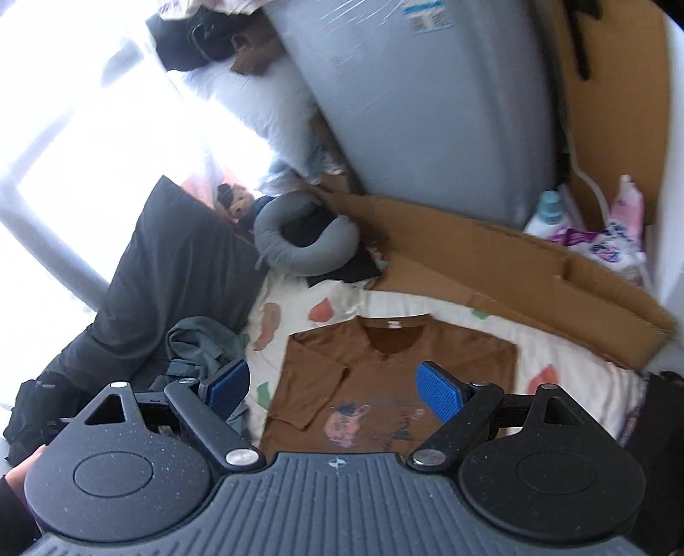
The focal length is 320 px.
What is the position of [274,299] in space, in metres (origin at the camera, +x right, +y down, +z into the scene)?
(-0.197, 0.028, 0.930)

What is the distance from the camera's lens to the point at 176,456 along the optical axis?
5.2cm

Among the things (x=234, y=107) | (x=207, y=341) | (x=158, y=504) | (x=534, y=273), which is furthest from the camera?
(x=207, y=341)

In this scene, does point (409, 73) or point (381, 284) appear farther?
point (381, 284)

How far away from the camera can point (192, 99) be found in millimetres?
748

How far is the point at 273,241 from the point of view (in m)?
0.883

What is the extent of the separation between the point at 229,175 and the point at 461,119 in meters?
0.730

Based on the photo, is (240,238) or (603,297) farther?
(240,238)

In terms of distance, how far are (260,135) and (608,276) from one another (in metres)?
0.839

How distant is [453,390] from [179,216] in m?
0.900

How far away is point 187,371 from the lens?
0.765 m

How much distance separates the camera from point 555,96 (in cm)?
49.8

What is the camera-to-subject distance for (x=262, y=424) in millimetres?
735

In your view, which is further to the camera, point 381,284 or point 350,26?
point 381,284

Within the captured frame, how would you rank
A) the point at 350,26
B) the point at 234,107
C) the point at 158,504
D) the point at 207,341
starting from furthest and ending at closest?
the point at 207,341 > the point at 234,107 > the point at 350,26 > the point at 158,504

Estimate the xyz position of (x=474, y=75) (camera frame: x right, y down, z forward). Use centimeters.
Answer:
(21.1, -33.6, 37.7)

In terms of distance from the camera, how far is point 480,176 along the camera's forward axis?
0.539 meters

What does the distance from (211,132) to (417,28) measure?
2.293 ft

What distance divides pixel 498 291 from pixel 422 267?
249mm

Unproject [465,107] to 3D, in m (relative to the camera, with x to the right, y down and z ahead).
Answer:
(0.209, -0.305, 0.433)

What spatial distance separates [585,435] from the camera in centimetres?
5.2

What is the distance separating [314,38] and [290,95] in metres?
0.190

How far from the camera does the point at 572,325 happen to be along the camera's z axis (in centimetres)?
51.1
